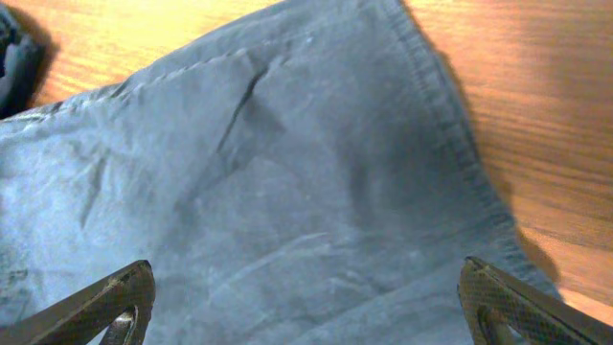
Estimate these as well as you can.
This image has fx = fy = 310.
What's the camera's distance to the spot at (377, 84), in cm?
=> 21.7 cm
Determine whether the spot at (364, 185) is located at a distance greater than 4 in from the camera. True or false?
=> true
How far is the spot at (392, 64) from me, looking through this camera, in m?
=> 0.216 m
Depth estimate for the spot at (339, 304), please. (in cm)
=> 20.1 cm
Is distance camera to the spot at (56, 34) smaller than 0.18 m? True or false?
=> false
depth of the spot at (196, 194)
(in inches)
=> 9.8 in
